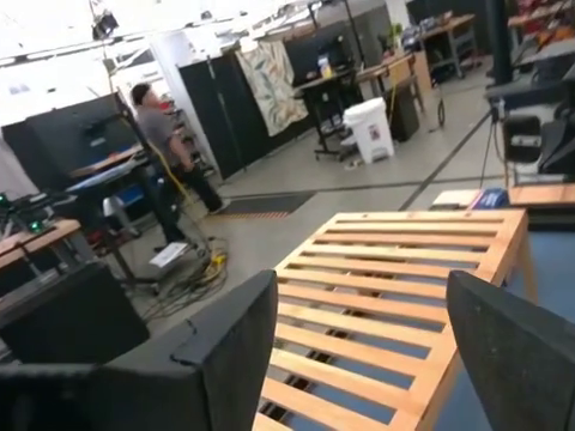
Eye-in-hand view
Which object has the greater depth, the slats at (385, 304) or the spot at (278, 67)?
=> The spot at (278, 67)
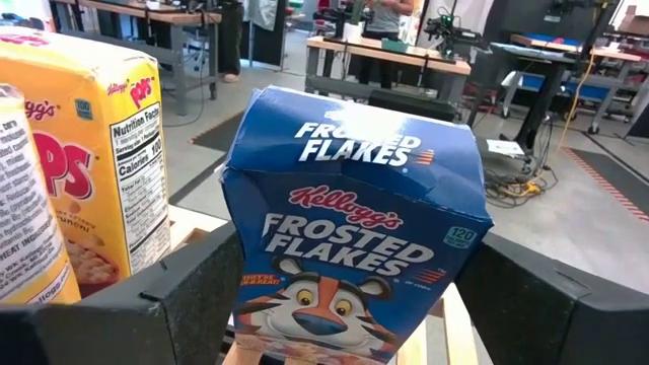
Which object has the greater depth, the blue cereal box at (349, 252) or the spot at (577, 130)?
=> The spot at (577, 130)
